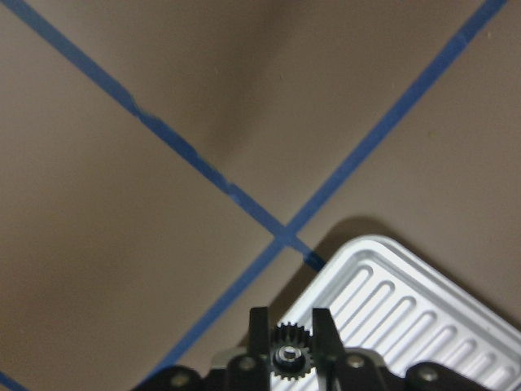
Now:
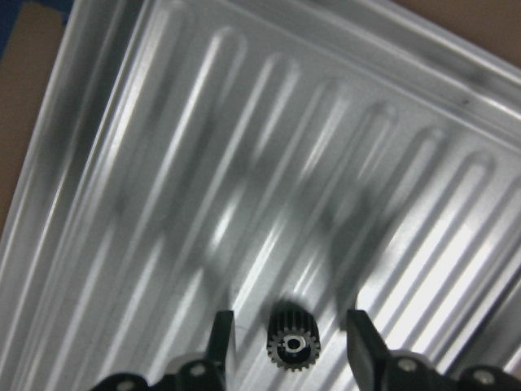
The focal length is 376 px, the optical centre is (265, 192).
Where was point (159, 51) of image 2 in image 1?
[342, 267]
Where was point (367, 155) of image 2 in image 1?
[433, 331]
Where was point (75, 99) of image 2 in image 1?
[293, 283]
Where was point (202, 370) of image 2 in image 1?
on the gripper
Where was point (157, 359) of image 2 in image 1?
out of view
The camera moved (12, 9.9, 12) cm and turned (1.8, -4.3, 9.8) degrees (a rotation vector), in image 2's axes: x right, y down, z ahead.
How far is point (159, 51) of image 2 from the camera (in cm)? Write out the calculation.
In image 1: (342, 267)
Lens distortion: small
With the camera's turn undone = (342, 267) rotated by (-1.8, 4.3, -9.8) degrees = (385, 264)
Parallax in x = 385 − 159 = 226 px
Pixels from centre = 385 − 265 = 120 px
Depth = (focal length × move right − pixels from centre × move ahead) ÷ parallax = (376 × 12 − 120 × 12) ÷ 226 = (4512 − 1440) ÷ 226 = 3072 ÷ 226 = 13.6 cm
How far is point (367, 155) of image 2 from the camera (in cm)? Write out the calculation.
In image 1: (433, 331)
Lens distortion: small
With the camera's turn undone = (433, 331) rotated by (-1.8, 4.3, -9.8) degrees = (494, 316)
Parallax in y = 316 − 155 = 161 px
Pixels from centre = 316 − 192 = 124 px
Depth = (focal length × move down − pixels from centre × move ahead) ÷ parallax = (376 × 9.9 − 124 × 12) ÷ 161 = (3722.4 − 1488) ÷ 161 = 2234.4 ÷ 161 = 13.9 cm
